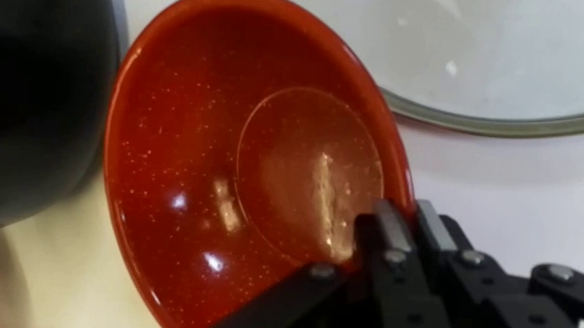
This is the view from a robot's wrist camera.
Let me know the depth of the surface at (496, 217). About 20.4 cm.
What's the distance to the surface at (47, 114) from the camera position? About 26.9 cm.
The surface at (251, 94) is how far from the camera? About 24.2 cm.
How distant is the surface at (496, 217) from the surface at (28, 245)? About 35.4 cm.
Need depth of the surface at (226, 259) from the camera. About 26.2 cm.
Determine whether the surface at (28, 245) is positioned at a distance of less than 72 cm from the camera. Yep.
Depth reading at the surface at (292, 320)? About 10.1 cm.
